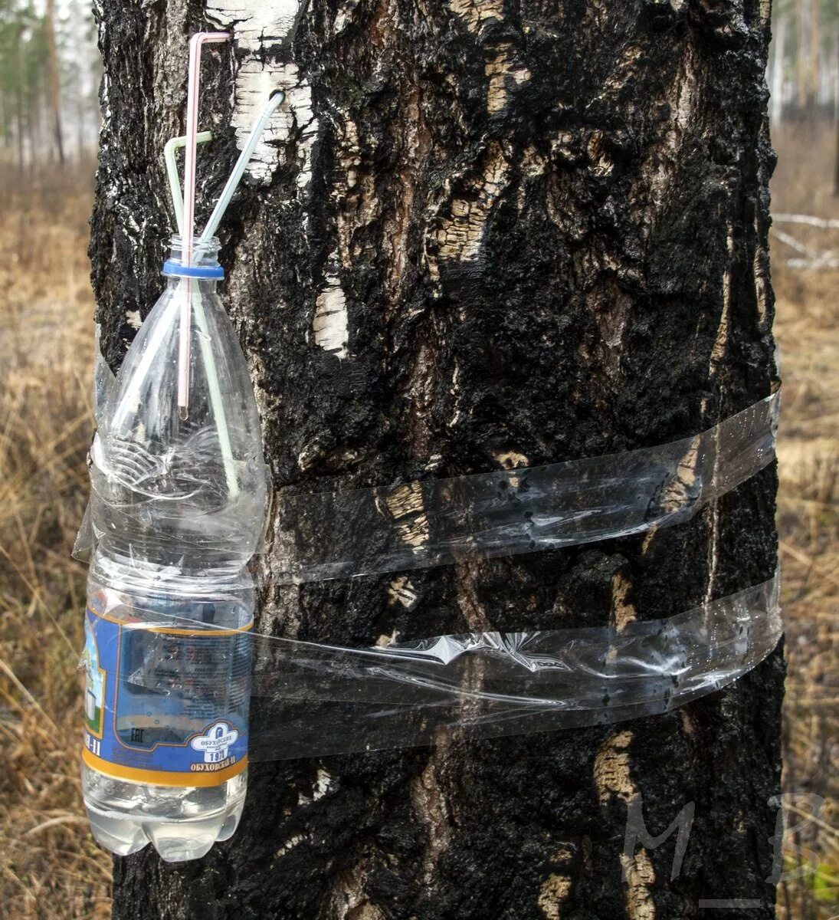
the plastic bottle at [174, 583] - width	9 centimetres.
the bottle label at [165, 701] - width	10 centimetres.
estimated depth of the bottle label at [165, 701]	76 centimetres.
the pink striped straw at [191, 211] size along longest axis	19 centimetres.
